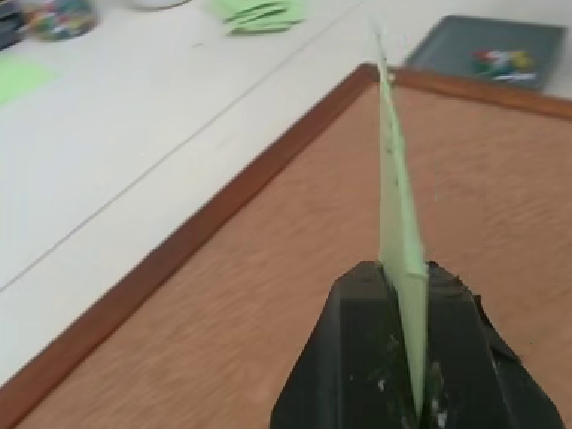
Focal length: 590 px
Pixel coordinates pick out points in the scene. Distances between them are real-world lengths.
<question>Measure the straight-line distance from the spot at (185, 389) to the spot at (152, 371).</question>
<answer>Just about 0.7 inches.</answer>
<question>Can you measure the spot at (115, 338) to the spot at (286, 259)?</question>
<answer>About 3.0 inches, straight-line.</answer>
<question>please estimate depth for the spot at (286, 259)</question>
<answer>About 10.2 inches.</answer>
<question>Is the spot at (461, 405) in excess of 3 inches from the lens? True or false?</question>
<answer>False.</answer>
